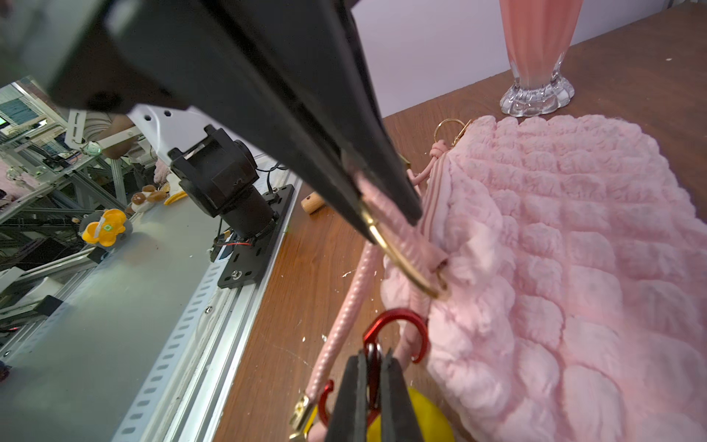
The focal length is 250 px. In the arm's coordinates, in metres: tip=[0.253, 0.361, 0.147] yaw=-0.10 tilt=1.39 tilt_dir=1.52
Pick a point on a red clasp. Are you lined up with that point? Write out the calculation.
Red clasp: at (398, 314)
Where the gripper would land, going straight down: (364, 362)
Gap right in the image ~ 0.016 m
Gap up in the image ~ 0.013 m
Image right, in the arm's axes = (cos(yaw), sin(yaw)) = (cos(-0.10), sin(-0.10)) = (0.995, -0.100)
Image up, in the arm's axes = (-sin(yaw), cos(yaw)) = (0.100, 0.995)
Move = gap right * image right + gap up * image up = 0.016 * (0.995, -0.100) + 0.013 * (0.100, 0.995) = (0.017, 0.011) m
New position = tip + move = (0.253, 0.361) + (0.017, 0.011) = (0.270, 0.372) m
Distance to move = sqrt(0.017**2 + 0.011**2) = 0.02025 m
Lined up (within 0.02 m)? 0.02025 >= 0.02, so no
